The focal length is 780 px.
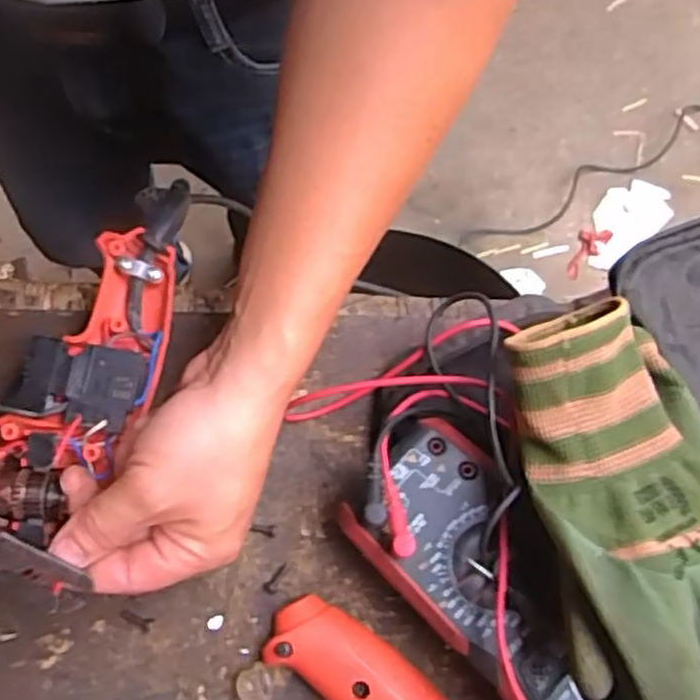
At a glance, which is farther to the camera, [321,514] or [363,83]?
[321,514]

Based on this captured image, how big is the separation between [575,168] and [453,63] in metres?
1.102

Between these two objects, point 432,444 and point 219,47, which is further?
point 219,47

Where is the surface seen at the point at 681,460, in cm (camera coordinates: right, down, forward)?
(14.5, 4.8, 35.6)

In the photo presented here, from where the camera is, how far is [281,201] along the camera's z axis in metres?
0.338

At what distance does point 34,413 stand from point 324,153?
193 mm

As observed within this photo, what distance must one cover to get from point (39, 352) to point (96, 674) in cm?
16.7

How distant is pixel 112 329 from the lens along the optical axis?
39.7cm

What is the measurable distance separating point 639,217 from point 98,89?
1.094 m

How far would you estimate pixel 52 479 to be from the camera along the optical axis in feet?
1.221

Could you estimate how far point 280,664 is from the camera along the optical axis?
393 mm

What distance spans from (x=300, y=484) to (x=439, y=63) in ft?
0.738

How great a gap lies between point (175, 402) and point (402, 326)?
15.5 cm

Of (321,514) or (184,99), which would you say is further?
(184,99)

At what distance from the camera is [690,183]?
1.378 m

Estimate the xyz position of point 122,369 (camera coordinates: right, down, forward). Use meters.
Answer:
(-0.116, 0.010, 0.385)

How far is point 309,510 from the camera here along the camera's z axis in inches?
16.47

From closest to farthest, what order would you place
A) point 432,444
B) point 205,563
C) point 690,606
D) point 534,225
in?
1. point 690,606
2. point 205,563
3. point 432,444
4. point 534,225

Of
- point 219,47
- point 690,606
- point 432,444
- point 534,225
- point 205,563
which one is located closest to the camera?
point 690,606

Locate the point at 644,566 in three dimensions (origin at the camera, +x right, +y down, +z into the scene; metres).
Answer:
(0.115, 0.085, 0.318)

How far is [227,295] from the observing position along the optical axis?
1.466 ft

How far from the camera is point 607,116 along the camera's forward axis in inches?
54.82

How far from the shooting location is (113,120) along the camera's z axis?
52.1 centimetres
